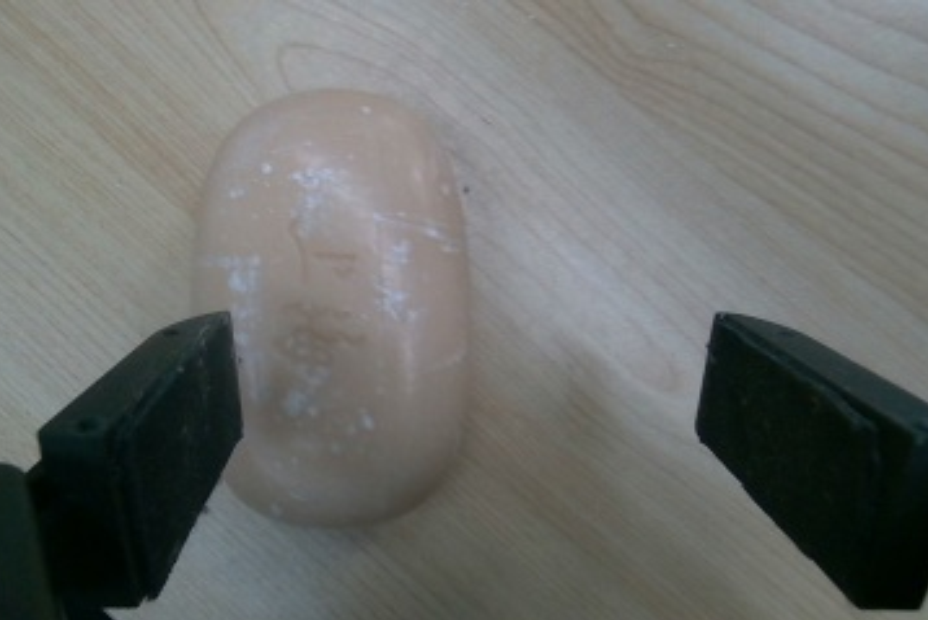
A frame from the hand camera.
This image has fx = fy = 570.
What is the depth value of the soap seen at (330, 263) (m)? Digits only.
0.107
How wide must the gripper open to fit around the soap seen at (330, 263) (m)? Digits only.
0.054
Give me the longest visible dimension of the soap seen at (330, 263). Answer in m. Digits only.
0.087
